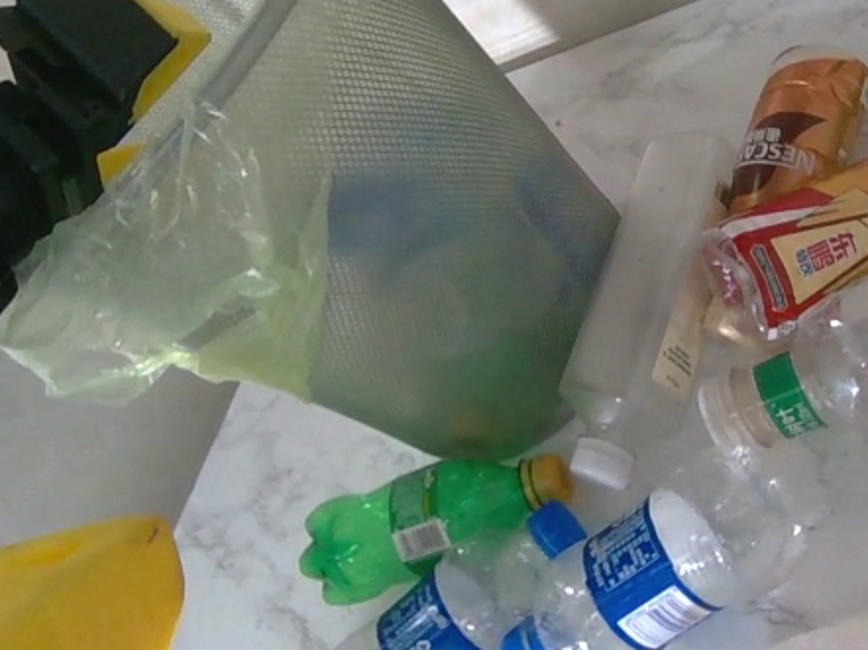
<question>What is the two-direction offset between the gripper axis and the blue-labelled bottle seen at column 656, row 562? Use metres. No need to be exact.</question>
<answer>0.04 metres to the right; 0.18 metres down.</answer>
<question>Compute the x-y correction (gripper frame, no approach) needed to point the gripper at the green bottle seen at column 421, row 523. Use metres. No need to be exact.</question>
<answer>0.07 metres to the left; 0.23 metres down.</answer>
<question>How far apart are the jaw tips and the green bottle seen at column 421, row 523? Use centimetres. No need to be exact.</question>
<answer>35 centimetres.</answer>
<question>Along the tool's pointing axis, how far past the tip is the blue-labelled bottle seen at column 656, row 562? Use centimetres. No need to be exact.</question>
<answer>17 centimetres.</answer>
